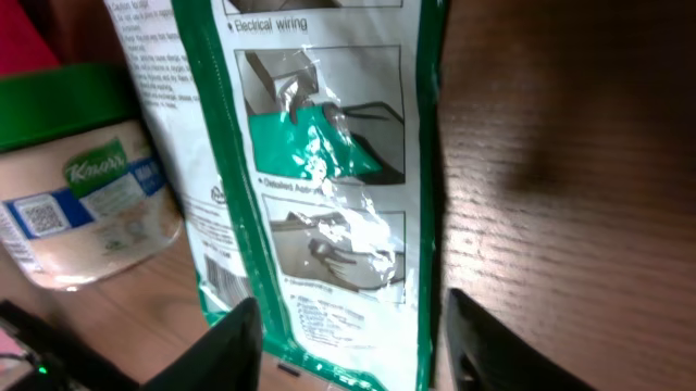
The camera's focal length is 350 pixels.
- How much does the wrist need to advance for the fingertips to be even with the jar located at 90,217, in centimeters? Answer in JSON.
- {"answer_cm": 4.9}
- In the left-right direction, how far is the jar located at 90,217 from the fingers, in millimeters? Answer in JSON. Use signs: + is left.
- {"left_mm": 100}
